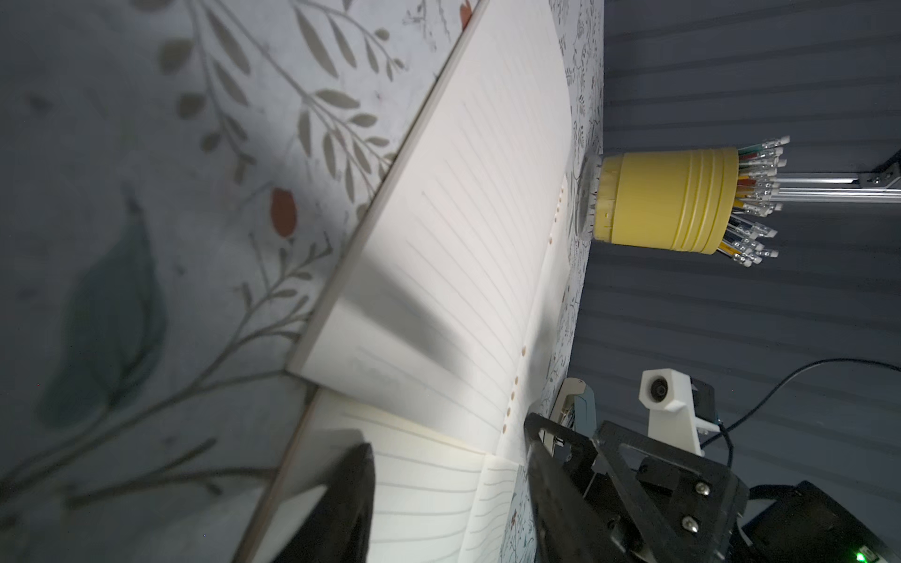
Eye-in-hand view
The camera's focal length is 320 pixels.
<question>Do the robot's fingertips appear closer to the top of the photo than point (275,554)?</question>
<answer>yes</answer>
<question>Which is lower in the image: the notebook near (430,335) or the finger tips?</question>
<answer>the finger tips</answer>
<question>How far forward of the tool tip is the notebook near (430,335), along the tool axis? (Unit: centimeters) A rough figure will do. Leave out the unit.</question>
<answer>3</answer>
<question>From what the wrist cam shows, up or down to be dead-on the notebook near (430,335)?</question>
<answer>up</answer>
